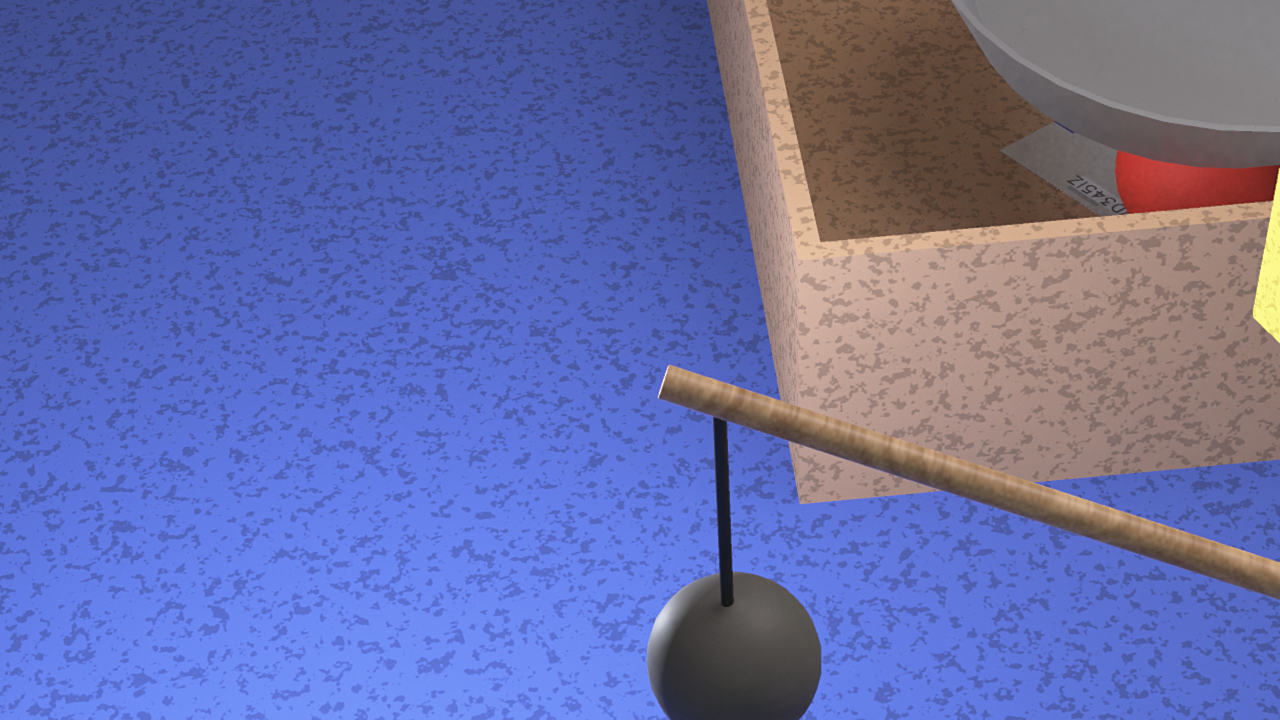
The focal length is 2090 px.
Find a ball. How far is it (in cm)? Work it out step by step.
Position in the image: (734, 653)
Opposite edges: (647, 646), (820, 646)
Size in pixels = 820 − 647 = 173 px
Real size ≈ 2.7 cm
Depth = focal length × real size / size in pixels = 2090 × 2.7 / 173 = 32.6 cm
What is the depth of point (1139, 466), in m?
0.80
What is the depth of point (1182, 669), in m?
0.73
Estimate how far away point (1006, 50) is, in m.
0.80
